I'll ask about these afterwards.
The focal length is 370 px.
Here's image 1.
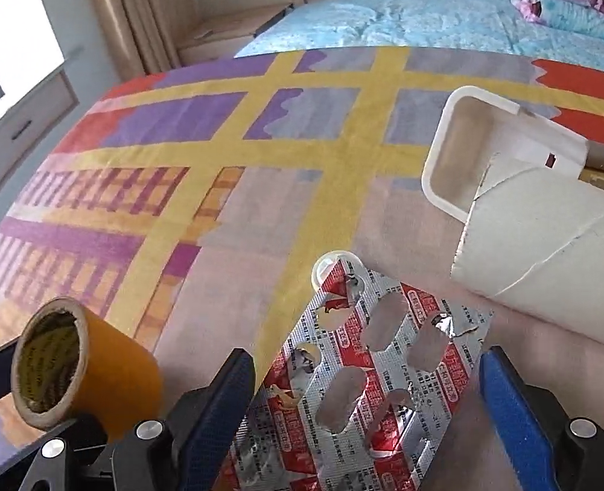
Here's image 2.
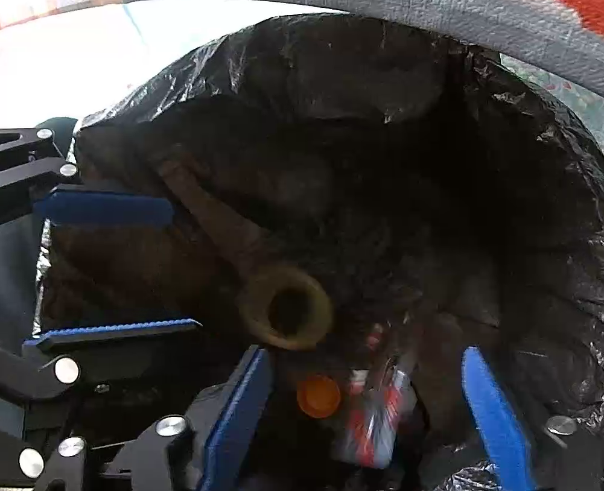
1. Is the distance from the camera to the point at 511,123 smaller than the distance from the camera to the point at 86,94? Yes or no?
yes
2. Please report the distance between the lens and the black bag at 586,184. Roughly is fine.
It's about 3 inches away.
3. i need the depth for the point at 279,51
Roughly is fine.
Approximately 4 inches.
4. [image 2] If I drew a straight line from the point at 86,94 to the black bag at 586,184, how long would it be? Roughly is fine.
It's about 23 inches.
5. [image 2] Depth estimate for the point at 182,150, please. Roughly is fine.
Roughly 5 inches.
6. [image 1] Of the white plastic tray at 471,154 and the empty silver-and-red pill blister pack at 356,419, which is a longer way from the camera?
The white plastic tray is further.
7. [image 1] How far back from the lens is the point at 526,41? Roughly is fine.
28 inches or so.
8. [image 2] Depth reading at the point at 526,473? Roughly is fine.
2 inches from the camera.
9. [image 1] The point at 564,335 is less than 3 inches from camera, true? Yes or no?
no
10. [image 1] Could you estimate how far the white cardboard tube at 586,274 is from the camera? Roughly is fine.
Roughly 3 inches.
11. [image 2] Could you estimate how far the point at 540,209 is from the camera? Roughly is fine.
I'd estimate 3 inches.
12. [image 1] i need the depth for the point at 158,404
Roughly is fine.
Close to 4 inches.
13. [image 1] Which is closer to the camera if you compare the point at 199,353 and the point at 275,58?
The point at 199,353, it seems.
